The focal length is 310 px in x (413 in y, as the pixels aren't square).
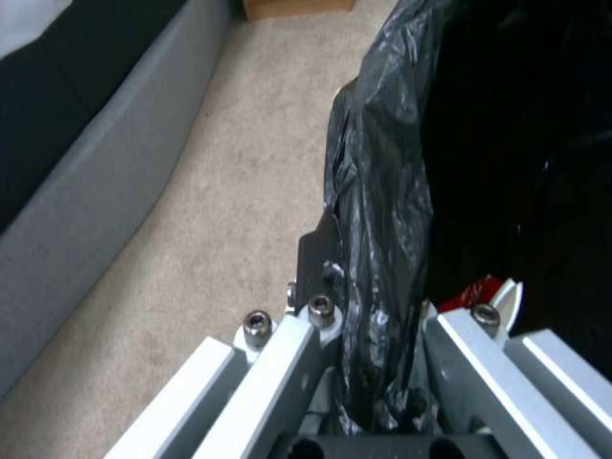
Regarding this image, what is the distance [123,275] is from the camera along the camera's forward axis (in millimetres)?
608

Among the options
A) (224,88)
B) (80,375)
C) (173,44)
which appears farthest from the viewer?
(224,88)

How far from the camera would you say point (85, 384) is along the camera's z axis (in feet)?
1.634

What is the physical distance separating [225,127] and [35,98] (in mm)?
382

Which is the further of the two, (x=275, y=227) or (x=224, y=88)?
(x=224, y=88)

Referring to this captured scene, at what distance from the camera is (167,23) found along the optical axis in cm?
73.1

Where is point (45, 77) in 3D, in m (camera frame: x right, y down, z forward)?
(-0.411, -0.185, 0.488)

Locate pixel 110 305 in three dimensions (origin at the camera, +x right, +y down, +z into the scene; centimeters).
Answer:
(-36.2, 10.1, 57.4)

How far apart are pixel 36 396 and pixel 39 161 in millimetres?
289

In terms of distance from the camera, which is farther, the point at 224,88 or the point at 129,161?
the point at 224,88

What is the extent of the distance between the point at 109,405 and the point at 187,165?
0.421 meters

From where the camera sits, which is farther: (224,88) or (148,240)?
(224,88)

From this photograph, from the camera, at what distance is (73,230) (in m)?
0.553

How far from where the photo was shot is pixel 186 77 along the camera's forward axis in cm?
79.2

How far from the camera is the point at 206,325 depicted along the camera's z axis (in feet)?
1.663

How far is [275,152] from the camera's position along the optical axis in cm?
69.8

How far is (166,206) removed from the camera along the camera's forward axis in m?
0.683

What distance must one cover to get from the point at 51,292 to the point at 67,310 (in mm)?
46

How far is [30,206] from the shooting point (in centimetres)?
48.8

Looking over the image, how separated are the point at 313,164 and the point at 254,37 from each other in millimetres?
560

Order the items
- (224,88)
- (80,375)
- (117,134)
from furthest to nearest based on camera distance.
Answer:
(224,88)
(117,134)
(80,375)

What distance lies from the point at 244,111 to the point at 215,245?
33.2cm

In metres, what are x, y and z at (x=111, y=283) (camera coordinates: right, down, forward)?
(-0.379, 0.074, 0.603)
